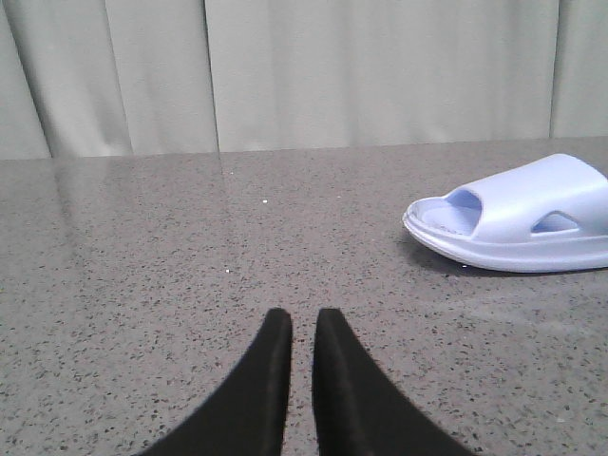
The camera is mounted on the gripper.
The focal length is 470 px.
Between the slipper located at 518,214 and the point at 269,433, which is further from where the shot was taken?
The slipper located at 518,214 lies farther out.
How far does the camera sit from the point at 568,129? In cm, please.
I'd say 61.0 centimetres.
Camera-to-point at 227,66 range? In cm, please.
59.3 centimetres from the camera.
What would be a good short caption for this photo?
White slipper on a speckled surface
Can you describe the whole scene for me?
A single white slipper lies toward the right side of a speckled, brownish-grey surface. Behind it is a plain, pale backdrop with vertical seams or folds. Two dark gripper fingers reach in from the bottom of the view.
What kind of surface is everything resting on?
It's a flat, speckled brownish-grey surface that looks like granite.
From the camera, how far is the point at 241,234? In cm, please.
Somewhere near 39.2 centimetres.
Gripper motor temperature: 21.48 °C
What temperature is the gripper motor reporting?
The gripper motor is reporting 21.48 °C.
